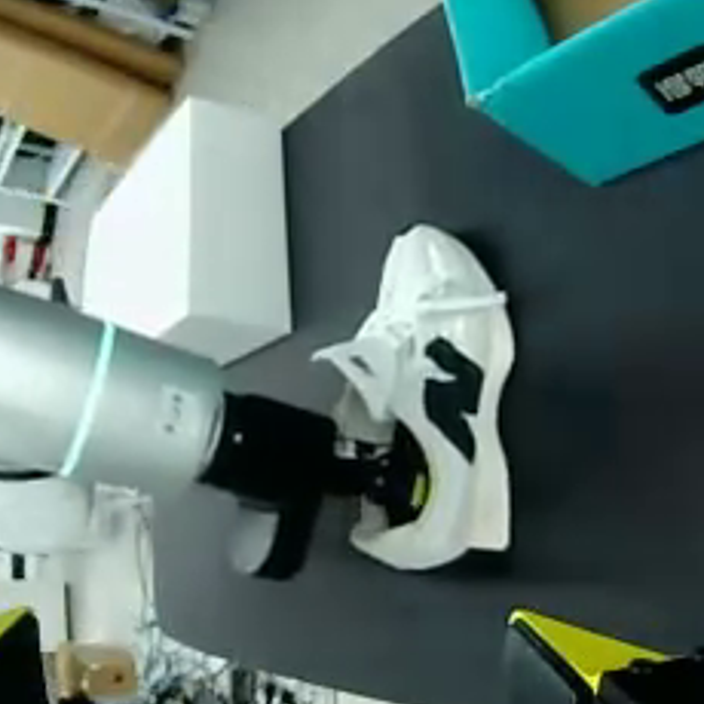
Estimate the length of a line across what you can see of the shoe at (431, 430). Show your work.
Physical size: about 26.3 cm
Opposite edges: (393, 244), (457, 556)
Apparent size = sqrt((457 - 393)^2 + (556 - 244)^2) = 318 px
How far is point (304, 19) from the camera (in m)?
2.295
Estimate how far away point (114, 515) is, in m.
3.304
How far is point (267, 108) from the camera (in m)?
2.450
